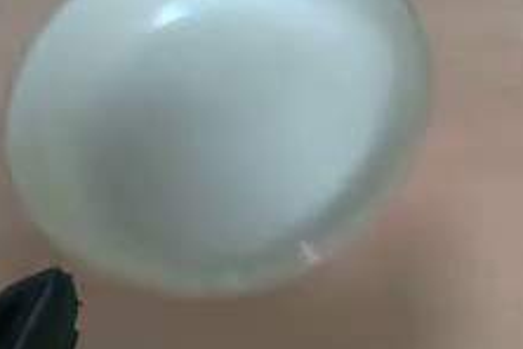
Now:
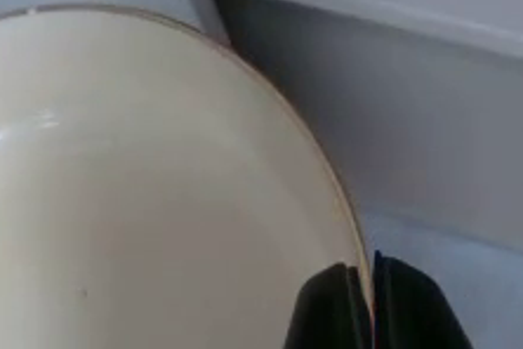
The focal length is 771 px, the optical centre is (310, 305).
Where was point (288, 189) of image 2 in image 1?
moved
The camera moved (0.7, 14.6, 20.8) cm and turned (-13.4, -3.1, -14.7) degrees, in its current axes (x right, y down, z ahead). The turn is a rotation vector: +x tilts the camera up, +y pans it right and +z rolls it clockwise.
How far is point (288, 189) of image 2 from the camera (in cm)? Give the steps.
In image 1: it moved, so can't triangulate
Estimated depth ≈ 13.8 cm
